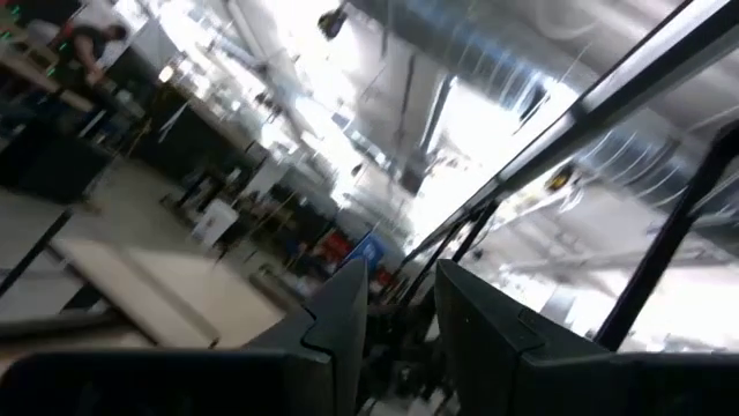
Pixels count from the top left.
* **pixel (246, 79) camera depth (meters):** 5.29
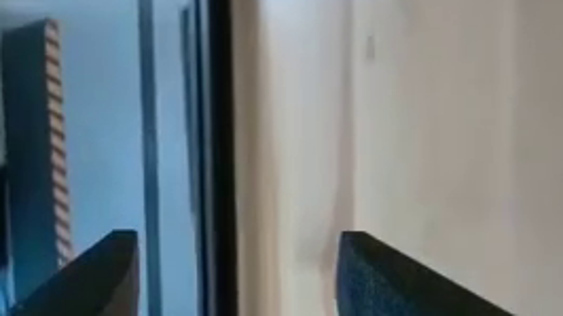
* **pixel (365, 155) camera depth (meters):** 0.38
